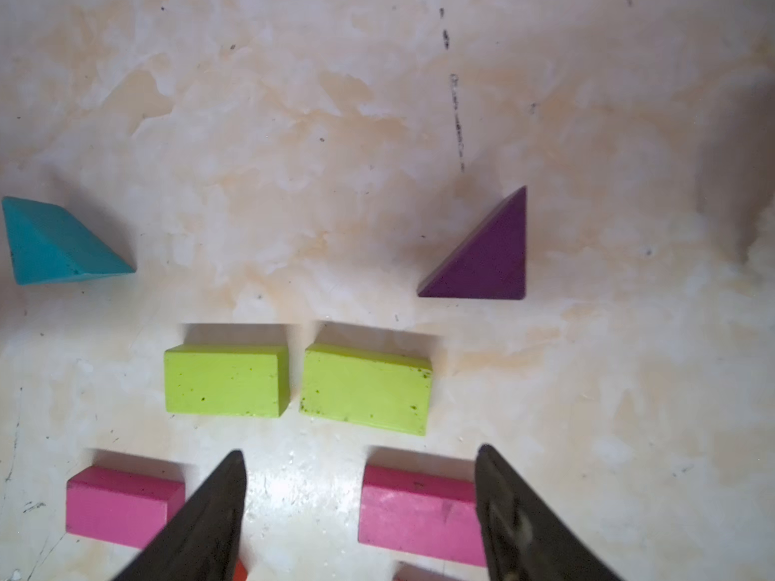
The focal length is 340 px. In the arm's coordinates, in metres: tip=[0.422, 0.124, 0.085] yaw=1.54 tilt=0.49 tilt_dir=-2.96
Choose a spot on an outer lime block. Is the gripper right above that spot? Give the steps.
Outer lime block: pixel (360, 386)
Going straight down, the gripper lands at: (370, 403)
Error right in the image ≈ -0.005 m
Error up in the image ≈ 0.007 m
Image right, in the arm's axes = (cos(yaw), sin(yaw)) = (cos(1.54), sin(1.54)) = (0.031, 1.000)
Image up, in the arm's axes = (-sin(yaw), cos(yaw)) = (-1.000, 0.031)
Move = error right * image right + error up * image up = -0.005 * (0.031, 1.000) + 0.007 * (-1.000, 0.031) = (-0.007, -0.005) m
Target = tip + move = (0.422, 0.124) + (-0.007, -0.005) = (0.415, 0.119) m
Length of the move = sqrt((-0.007)^2 + (-0.005)^2) = 0.009 m
Lined up (within 0.02 m)? 0.009 < 0.02, so yes
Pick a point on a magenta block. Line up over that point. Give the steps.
Magenta block: pixel (416, 513)
Going straight down, the gripper lands at: (370, 403)
Error right in the image ≈ 0.021 m
Error up in the image ≈ -0.046 m
Image right, in the arm's axes = (cos(yaw), sin(yaw)) = (cos(1.54), sin(1.54)) = (0.031, 1.000)
Image up, in the arm's axes = (-sin(yaw), cos(yaw)) = (-1.000, 0.031)
Move = error right * image right + error up * image up = 0.021 * (0.031, 1.000) + (-0.046) * (-1.000, 0.031) = (0.047, 0.020) m
Target = tip + move = (0.422, 0.124) + (0.047, 0.020) = (0.469, 0.144) m
Length of the move = sqrt(0.047^2 + 0.020^2) = 0.051 m
Lined up to begin with (within 0.02 m)? 0.051 >= 0.02, so no
